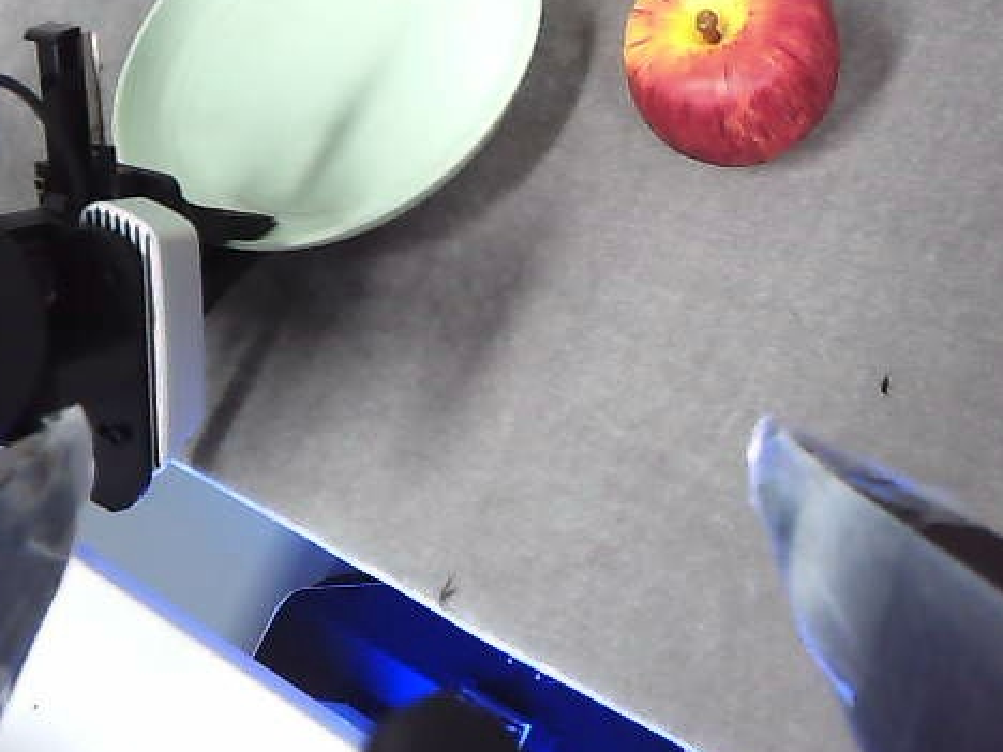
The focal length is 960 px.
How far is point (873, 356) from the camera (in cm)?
31.9
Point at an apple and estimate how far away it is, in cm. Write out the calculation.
Position in the image: (731, 48)
Endpoints: (622, 52), (839, 52)
Size in the image = 839 - 622 = 217 px
Physical size: about 6.8 cm
Distance = focal length * physical size / size in the image = 960 * 6.8 / 217 = 30.1 cm
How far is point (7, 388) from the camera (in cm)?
24.0
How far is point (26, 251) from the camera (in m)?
0.269
